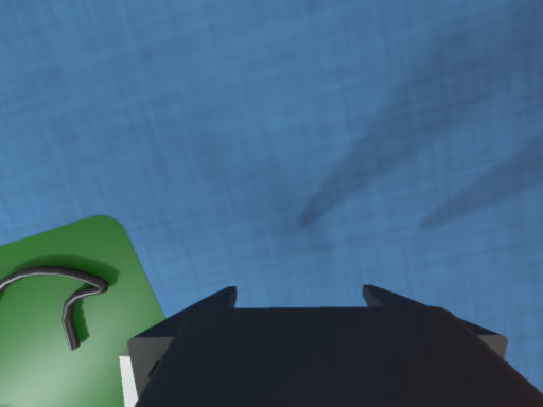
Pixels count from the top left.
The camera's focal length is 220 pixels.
Find the real distance, not the image one, between point x=20, y=0 and point x=375, y=28.
roughly 17.8 centimeters
Give the depth of point x=358, y=162 relative to the camera.
roughly 11.9 centimeters
How far into the scene is point x=506, y=40, counting from the camera?
roughly 10.4 centimeters
What depth would a depth sensor at the camera report for point x=375, y=28?
roughly 10.6 centimeters
